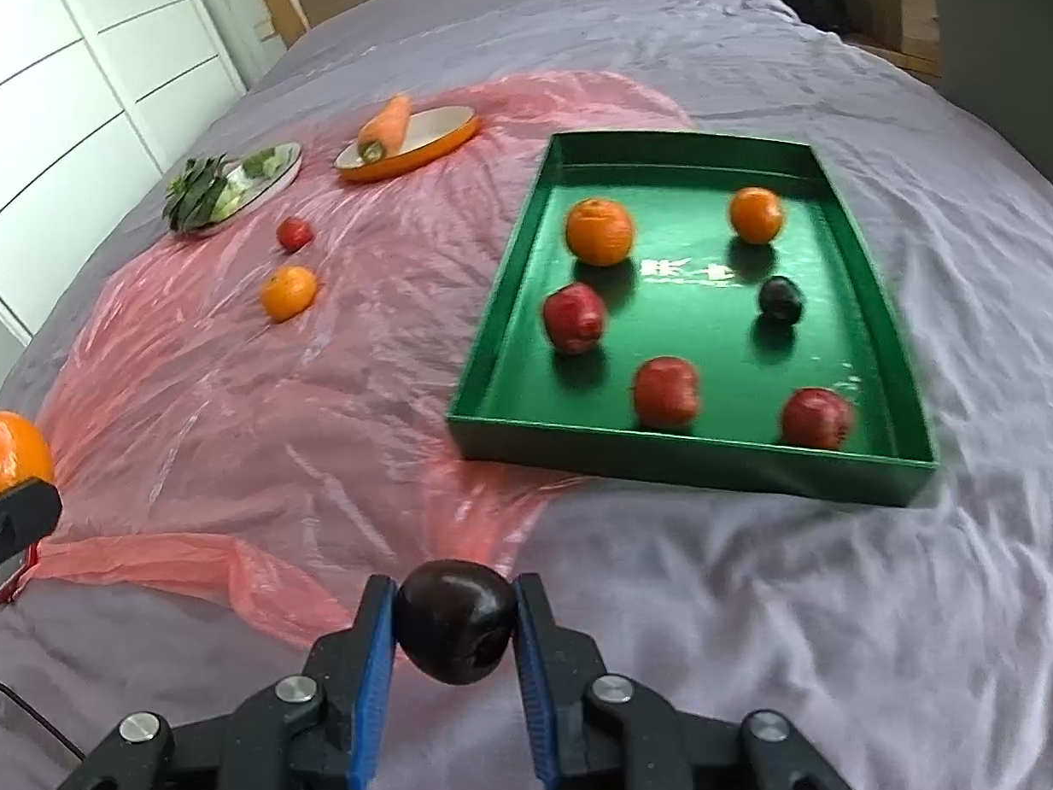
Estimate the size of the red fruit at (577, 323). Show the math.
Actual size ~ 3.4 cm
Opposite edges: (560, 289), (590, 349)
Size in pixels = sqrt((590 - 560)**2 + (349 - 289)**2) = 67 px
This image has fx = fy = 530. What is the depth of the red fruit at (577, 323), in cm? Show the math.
Distance from the camera = focal length * actual size / size in pixels = 530 * 3.4 / 67 = 26.9 cm
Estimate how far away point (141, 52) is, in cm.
107.7
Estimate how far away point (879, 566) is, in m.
0.16
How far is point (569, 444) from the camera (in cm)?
21.5
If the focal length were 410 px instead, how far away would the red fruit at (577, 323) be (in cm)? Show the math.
Distance from the camera = focal length * actual size / size in pixels = 410 * 3.4 / 67 = 20.8 cm
